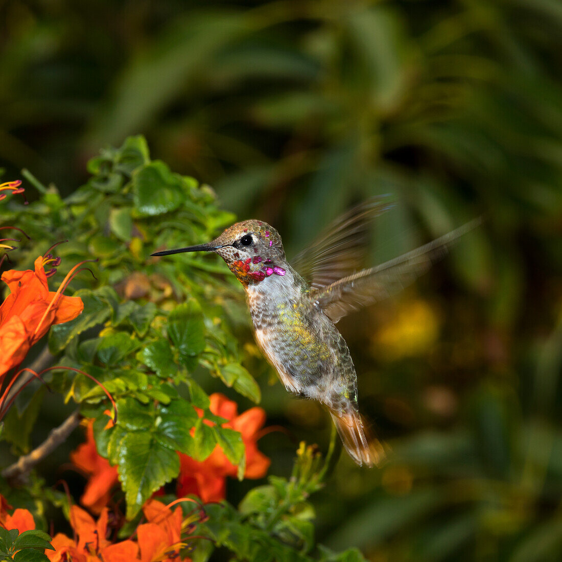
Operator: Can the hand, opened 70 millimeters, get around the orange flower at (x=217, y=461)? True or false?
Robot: true
